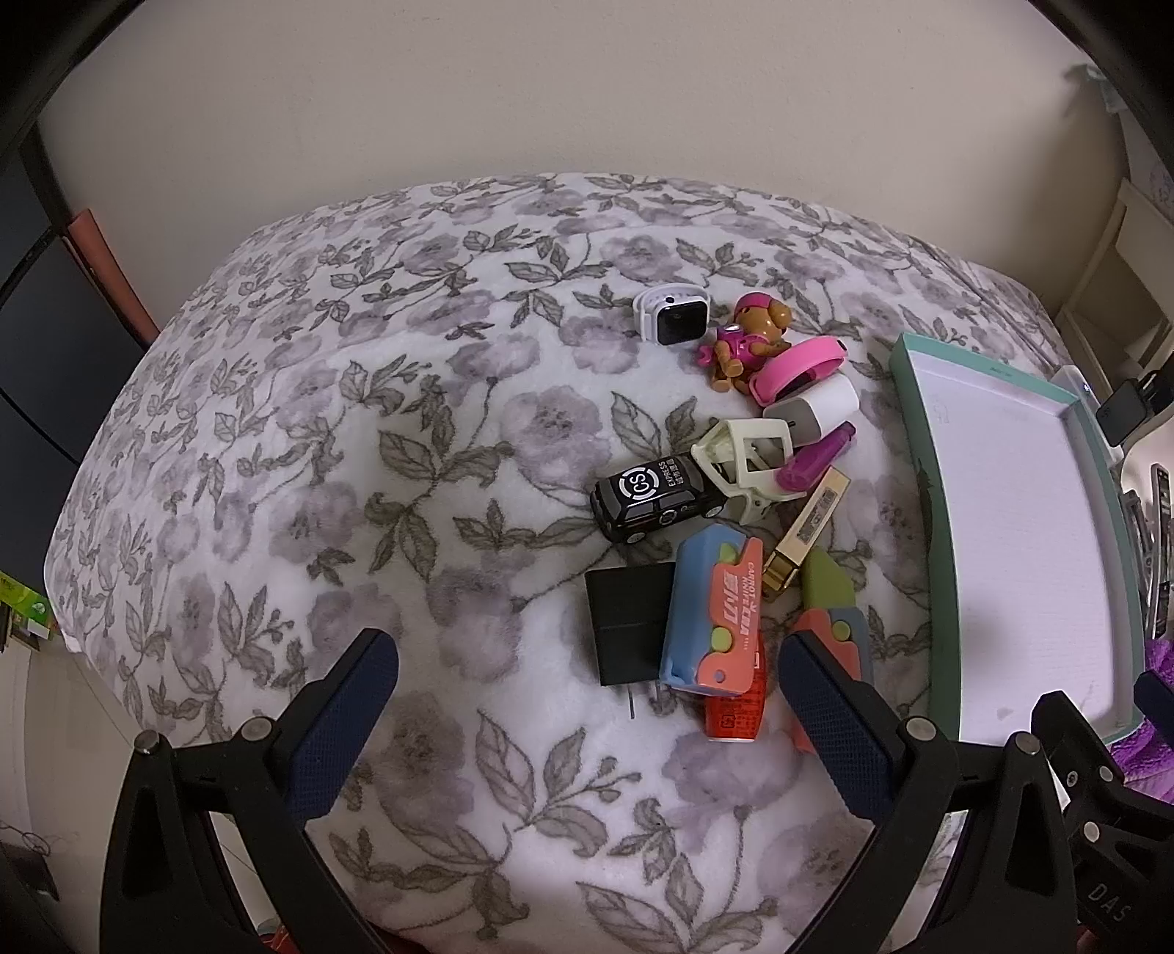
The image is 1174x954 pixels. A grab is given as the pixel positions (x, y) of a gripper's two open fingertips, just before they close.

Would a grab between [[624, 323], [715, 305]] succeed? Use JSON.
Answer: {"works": true}

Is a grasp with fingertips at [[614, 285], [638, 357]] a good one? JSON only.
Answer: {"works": false, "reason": "slips"}

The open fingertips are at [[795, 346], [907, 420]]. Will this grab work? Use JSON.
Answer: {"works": false, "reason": "off_balance"}

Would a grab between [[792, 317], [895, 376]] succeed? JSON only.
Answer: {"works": false, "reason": "misses"}

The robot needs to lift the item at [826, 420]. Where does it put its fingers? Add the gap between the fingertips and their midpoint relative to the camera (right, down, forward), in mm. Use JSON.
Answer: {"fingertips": [[696, 434], [710, 526]], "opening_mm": 53, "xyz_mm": [59, -13, 222]}

